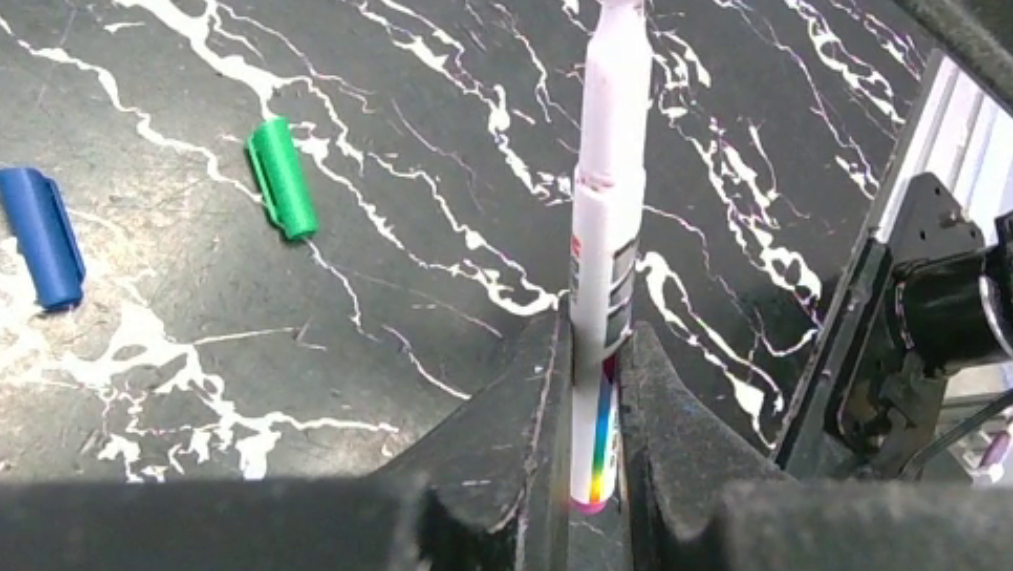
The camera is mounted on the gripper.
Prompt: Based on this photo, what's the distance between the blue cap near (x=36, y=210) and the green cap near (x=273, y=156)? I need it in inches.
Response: Roughly 2.8 in.

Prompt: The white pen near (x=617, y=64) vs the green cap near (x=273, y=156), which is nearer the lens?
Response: The white pen.

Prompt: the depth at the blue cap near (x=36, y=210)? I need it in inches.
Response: Roughly 9.3 in.

